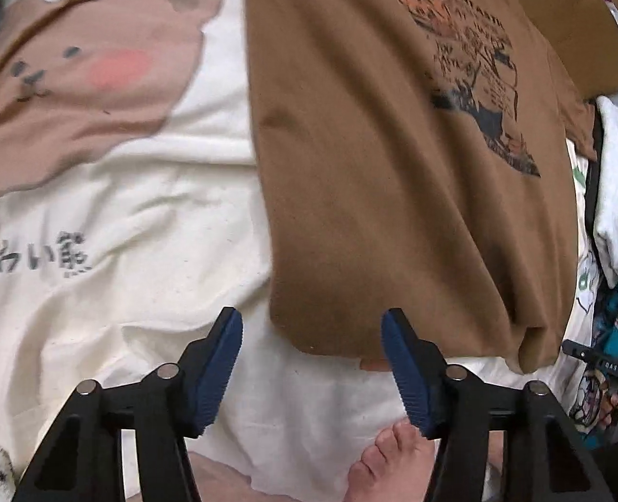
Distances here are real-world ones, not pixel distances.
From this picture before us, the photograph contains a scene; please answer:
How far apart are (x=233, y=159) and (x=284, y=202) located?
3.4cm

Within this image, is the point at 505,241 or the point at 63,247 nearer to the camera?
the point at 63,247

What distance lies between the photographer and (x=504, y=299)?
0.721ft

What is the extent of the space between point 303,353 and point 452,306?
11.3cm

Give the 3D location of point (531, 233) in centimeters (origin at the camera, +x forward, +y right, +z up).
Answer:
(24.5, 23.1, 1.6)

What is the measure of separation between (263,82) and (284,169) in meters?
0.053

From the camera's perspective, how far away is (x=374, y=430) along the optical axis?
19.5 cm

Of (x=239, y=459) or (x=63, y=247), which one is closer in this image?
(x=63, y=247)

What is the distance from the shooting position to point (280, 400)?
0.162 metres

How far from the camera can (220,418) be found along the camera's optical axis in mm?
146

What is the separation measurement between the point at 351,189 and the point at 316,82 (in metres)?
0.068

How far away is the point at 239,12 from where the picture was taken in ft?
0.458

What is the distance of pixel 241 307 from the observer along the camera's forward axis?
0.495ft

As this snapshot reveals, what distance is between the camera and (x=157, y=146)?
0.129m

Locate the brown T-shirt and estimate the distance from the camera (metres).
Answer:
(383,157), 0.173 metres

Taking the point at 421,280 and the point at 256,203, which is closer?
the point at 256,203

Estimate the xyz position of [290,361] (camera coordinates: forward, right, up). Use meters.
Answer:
(0.165, -0.010, -0.064)

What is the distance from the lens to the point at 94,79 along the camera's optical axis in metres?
0.110
